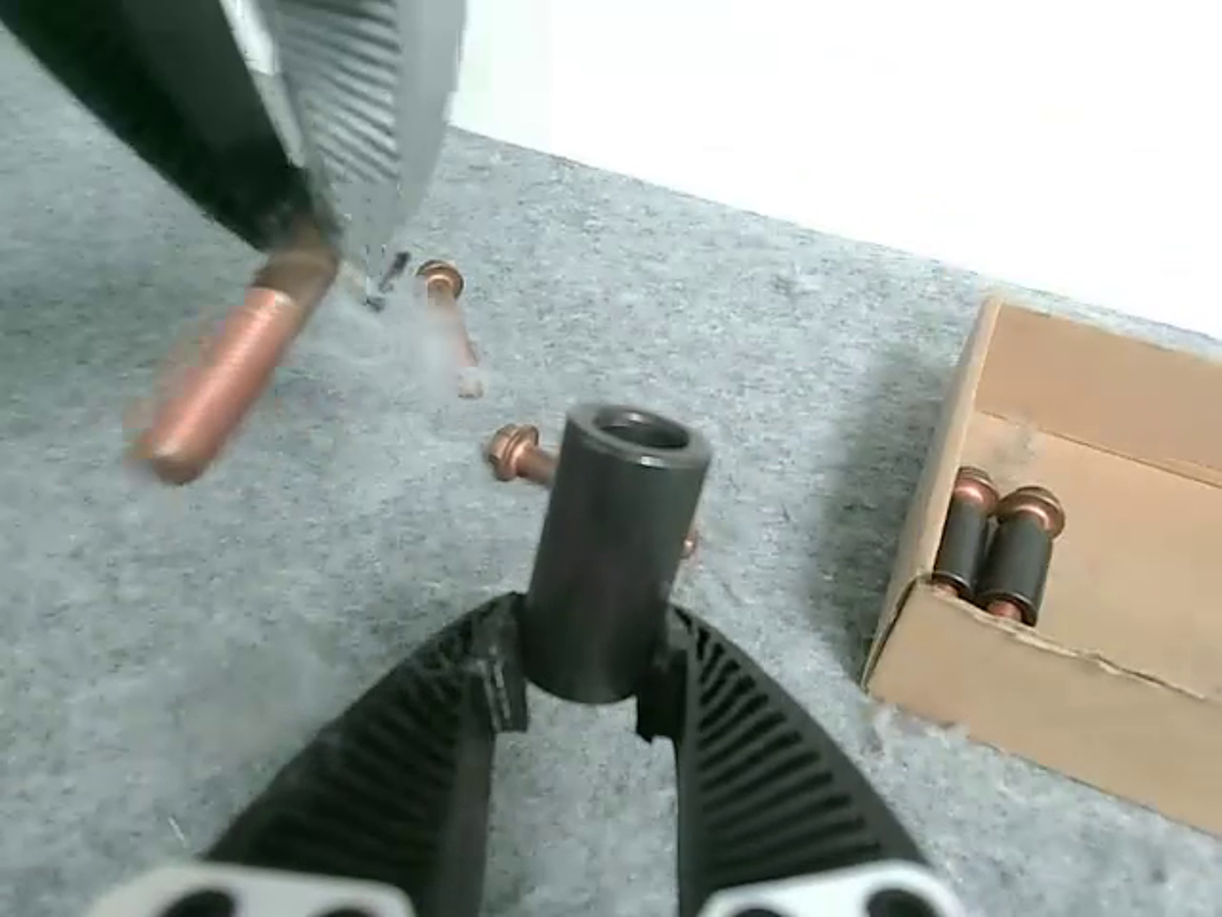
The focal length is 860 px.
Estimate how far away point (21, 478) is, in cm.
25.9
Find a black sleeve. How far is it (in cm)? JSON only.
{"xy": [611, 539], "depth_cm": 10.4}
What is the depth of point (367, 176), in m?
0.120
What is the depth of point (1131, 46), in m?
0.357
